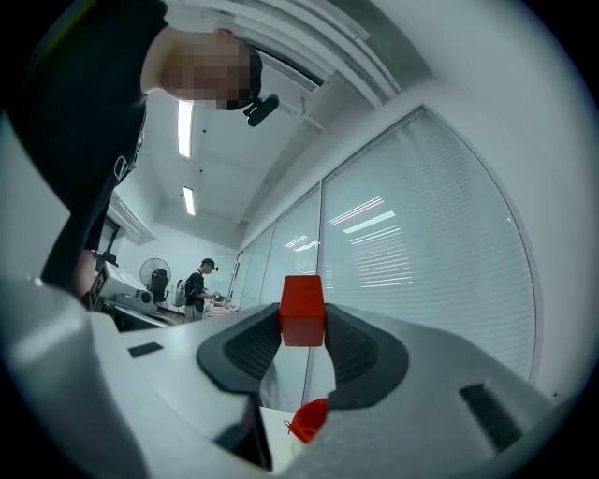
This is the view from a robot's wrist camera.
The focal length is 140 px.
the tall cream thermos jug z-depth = Not found.
the block depth (from camera) = 0.09 m.
